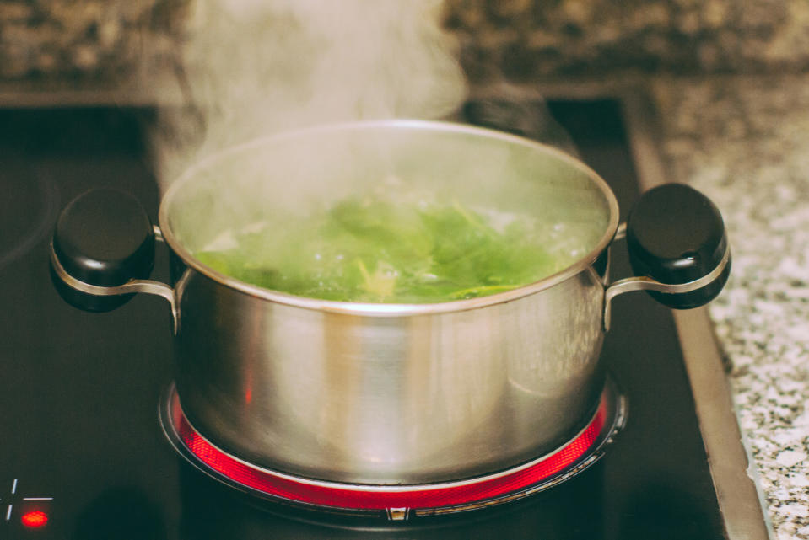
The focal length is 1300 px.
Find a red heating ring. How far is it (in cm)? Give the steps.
Position in the image: (393, 494)
Edge pixels: (201, 460), (585, 453)
Span in the image = sqrt((585 - 201)^2 + (460 - 453)^2) = 384 px
Actual span ≈ 17.4 cm
Distance = focal length * actual span / span in the image = 1300 * 17.4 / 384 = 58.9 cm
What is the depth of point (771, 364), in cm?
68.5
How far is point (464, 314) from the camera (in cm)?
52.7
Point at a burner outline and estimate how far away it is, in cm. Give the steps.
Position in the image: (395, 509)
Edge pixels: (192, 465), (604, 451)
Span in the image = sqrt((604 - 192)^2 + (465 - 451)^2) = 412 px
Actual span ≈ 18.9 cm
Distance = focal length * actual span / span in the image = 1300 * 18.9 / 412 = 59.6 cm
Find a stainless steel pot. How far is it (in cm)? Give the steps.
Position in the image: (385, 353)
Edge pixels: (72, 302), (720, 287)
Span in the image = sqrt((720 - 72)^2 + (302 - 287)^2) = 648 px
Actual span ≈ 28.5 cm
Distance = focal length * actual span / span in the image = 1300 * 28.5 / 648 = 57.2 cm
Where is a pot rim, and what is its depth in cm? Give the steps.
Position in the image: (391, 307)
Edge pixels: (161, 227), (617, 227)
Span in the image = 617 - 161 = 456 px
Actual span ≈ 18.8 cm
Distance = focal length * actual span / span in the image = 1300 * 18.8 / 456 = 53.6 cm
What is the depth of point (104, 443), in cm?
61.9
